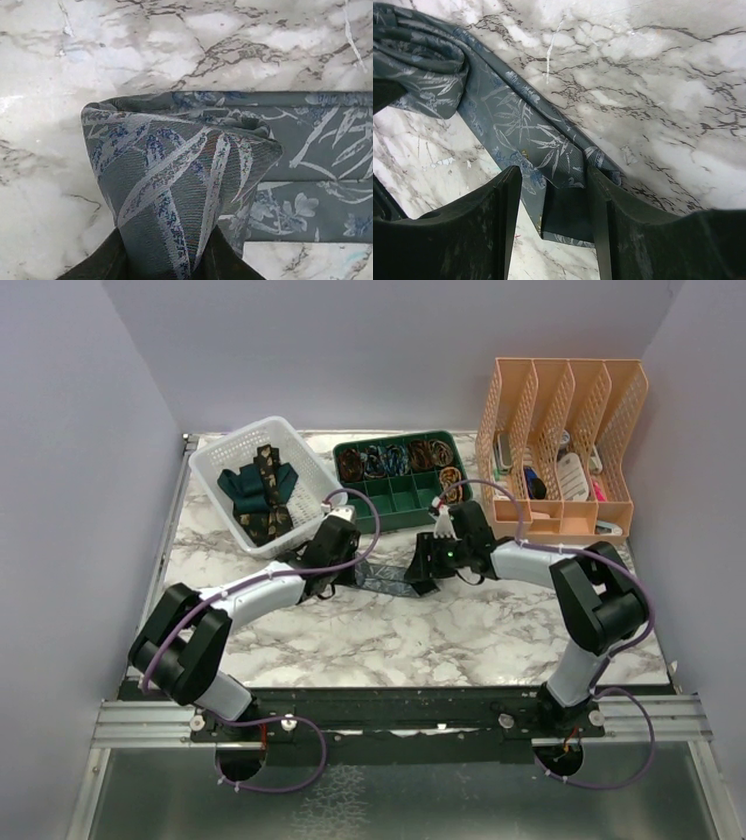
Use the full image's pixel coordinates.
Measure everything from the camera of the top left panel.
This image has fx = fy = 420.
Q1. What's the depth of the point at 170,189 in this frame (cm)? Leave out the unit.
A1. 10.9

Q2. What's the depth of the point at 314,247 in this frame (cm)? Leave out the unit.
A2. 20.4

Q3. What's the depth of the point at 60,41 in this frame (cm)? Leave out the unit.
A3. 18.2

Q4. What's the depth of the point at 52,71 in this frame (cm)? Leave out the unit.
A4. 18.2

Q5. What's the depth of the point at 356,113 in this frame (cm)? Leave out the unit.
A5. 19.0

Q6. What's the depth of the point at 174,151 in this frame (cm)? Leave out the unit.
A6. 10.9

